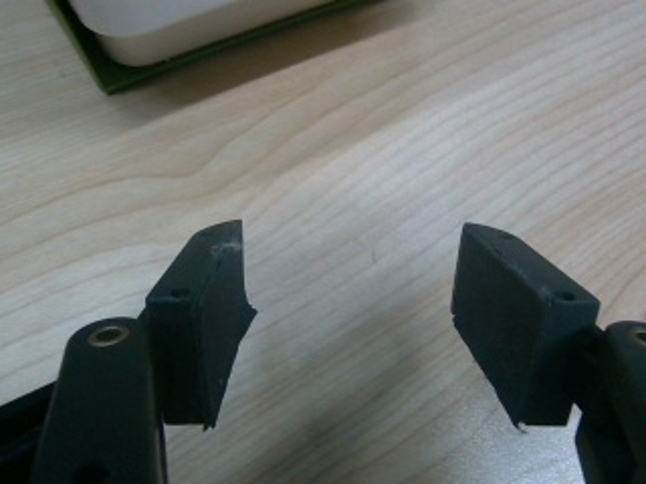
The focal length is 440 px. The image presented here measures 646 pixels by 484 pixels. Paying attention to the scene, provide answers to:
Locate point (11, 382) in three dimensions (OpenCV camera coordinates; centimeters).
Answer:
(-8.5, 3.8, 11.6)

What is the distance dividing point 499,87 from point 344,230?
0.290 ft

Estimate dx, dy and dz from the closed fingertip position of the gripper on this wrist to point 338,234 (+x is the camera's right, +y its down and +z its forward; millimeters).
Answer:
(-2, -10, 25)

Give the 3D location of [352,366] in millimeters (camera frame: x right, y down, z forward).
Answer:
(8, 34, 120)

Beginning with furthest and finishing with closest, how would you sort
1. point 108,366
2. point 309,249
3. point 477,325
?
1. point 309,249
2. point 477,325
3. point 108,366

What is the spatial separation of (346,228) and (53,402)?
0.322 ft

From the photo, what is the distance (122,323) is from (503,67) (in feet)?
0.555

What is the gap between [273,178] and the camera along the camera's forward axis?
14.8 centimetres

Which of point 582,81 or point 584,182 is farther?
point 582,81

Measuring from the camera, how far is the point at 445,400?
0.117 meters

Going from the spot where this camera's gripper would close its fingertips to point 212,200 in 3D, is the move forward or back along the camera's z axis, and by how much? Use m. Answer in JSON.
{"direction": "forward", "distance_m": 0.030}

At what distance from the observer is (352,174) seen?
150 mm

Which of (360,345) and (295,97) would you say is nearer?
(360,345)

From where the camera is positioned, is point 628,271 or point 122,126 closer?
point 628,271

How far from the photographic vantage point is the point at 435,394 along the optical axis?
117mm

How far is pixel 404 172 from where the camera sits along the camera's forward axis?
0.150 meters

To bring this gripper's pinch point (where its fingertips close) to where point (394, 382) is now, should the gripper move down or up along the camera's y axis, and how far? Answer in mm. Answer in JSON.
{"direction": "down", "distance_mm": 30}

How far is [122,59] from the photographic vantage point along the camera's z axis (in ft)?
0.495

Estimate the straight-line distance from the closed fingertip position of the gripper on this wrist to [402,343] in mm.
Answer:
28

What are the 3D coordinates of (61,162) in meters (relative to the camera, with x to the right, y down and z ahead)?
(-0.091, -0.028, 0.149)

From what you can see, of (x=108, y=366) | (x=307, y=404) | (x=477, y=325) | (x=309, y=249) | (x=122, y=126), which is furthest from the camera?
(x=122, y=126)

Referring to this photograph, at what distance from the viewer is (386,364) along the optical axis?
121 millimetres

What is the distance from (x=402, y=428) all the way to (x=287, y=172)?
0.285 feet

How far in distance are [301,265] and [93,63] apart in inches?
3.92

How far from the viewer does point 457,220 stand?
0.142 meters

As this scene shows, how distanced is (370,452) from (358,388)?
0.016 meters

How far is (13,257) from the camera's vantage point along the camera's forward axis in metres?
0.133
